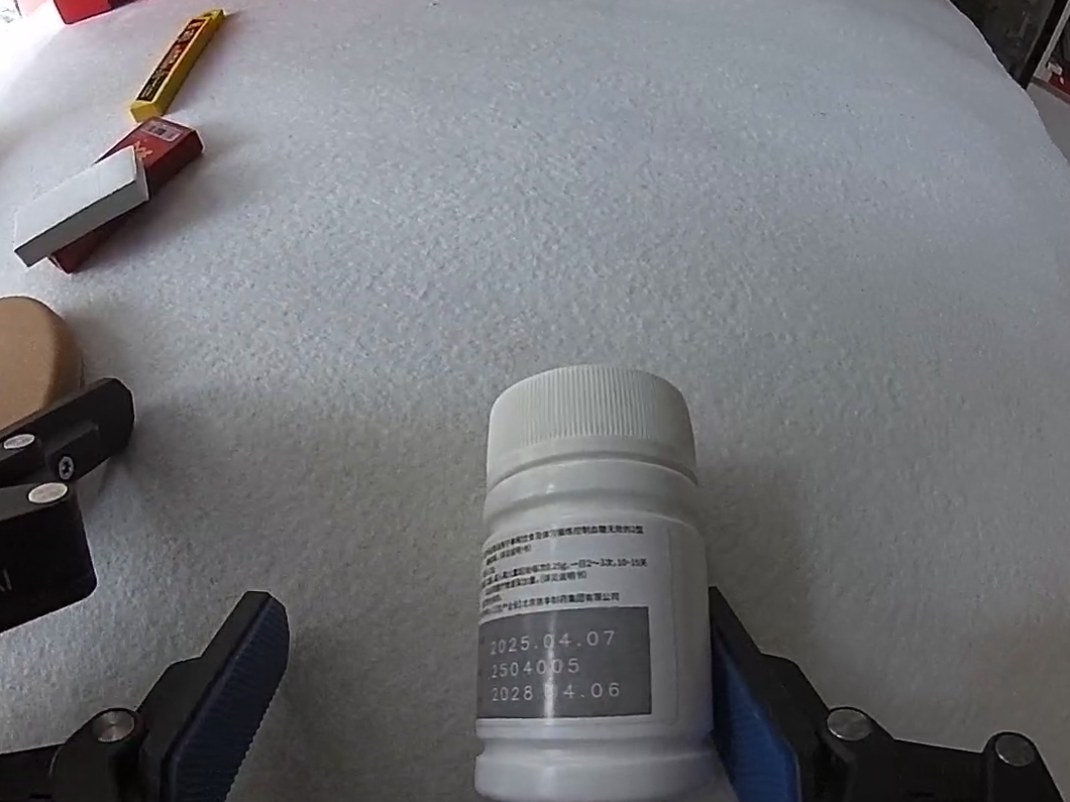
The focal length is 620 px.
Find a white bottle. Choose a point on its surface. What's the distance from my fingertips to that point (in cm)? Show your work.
Where the fingertips would meet: at (485, 606), depth ≈ 12.9 cm
White bottle: at (594, 580), depth ≈ 8.7 cm
Ahead = object depth - fingertip depth = 8.7 - 12.9 = -4.2 cm
Right of the fingertips ≈ 1.5 cm
Down from the fingertips ≈ -1.6 cm
Total distance = sqrt(ahead^2 + right^2 + down^2) = sqrt((-4.2)^2 + 1.5^2 + (-1.6)^2) = 4.7 cm
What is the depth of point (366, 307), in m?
0.157
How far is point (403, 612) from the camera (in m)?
0.122
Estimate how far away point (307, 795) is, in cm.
10.5
